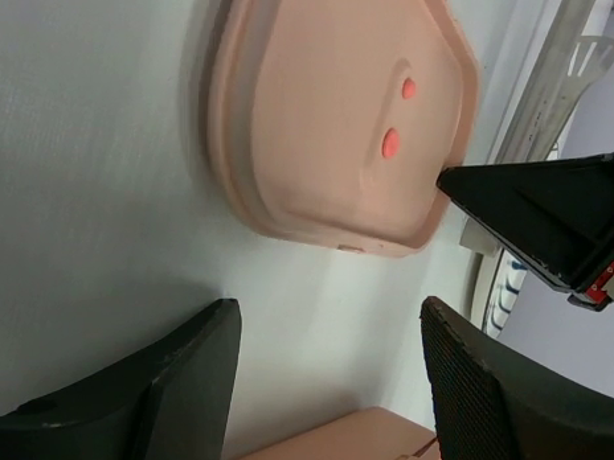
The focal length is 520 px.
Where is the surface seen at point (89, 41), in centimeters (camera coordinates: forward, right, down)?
(9.3, -3.9, -3.3)

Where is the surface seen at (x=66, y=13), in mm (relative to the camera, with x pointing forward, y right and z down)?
(88, -40, -36)

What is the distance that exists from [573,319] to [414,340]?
17.66 inches

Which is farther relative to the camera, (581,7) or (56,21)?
(581,7)

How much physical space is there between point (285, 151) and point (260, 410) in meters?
0.10

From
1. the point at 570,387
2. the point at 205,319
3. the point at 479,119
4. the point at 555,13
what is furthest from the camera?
the point at 555,13

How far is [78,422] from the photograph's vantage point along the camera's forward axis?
65mm

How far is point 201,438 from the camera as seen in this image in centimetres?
11.1

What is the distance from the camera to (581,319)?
2.194 ft

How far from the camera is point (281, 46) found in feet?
0.44

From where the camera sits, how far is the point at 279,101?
0.458 feet

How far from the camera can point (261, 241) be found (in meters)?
0.16

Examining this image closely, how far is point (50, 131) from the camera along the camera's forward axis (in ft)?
0.30

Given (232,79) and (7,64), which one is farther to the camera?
(232,79)

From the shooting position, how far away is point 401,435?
0.24m

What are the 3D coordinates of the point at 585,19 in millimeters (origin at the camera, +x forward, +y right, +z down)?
(348, 190, -144)

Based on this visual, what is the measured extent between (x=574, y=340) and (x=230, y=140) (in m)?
0.68

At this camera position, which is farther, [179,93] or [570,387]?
[179,93]

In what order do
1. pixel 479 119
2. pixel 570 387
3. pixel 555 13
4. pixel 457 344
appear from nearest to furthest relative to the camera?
pixel 570 387 → pixel 457 344 → pixel 479 119 → pixel 555 13

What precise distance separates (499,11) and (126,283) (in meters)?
0.25

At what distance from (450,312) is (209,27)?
0.289 feet

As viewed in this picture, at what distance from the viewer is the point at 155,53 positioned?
105 mm

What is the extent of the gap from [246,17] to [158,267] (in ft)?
0.20
